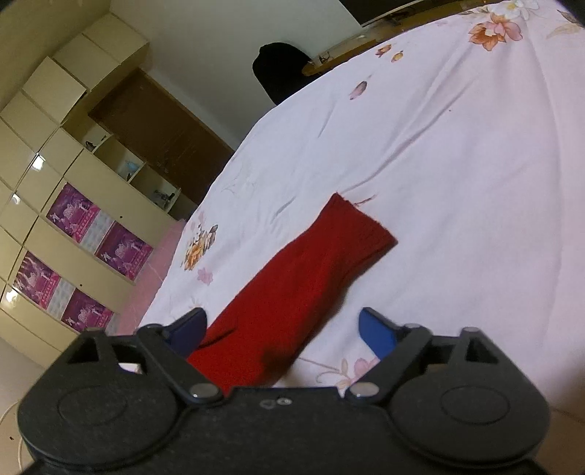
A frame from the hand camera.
1. How far does the camera sit from the point at (x=90, y=85)? No need to be exact. Tell me briefly.
Maybe 1.8 metres.
2. I'd like the distance from the camera to the point at (x=149, y=210). No need to be exact. Tell me briefly.
The camera is 2.4 metres from the point at (x=149, y=210).
3. Tell me the distance from the viewpoint to the point at (x=124, y=83). No need to be exact. Tell me briefly.
The camera is 2.3 metres from the point at (x=124, y=83).
4. From where the camera stands, is the point at (x=114, y=310) or the point at (x=499, y=170) closer? Tell me briefly.
The point at (x=499, y=170).
5. Check whether the distance from the camera to the point at (x=286, y=253) is below 0.4 metres. Yes or no?
Yes.
6. What's the distance between the point at (x=399, y=287) and the point at (x=90, y=85)? No need to be exact. Tell me briefly.
approx 3.0 metres
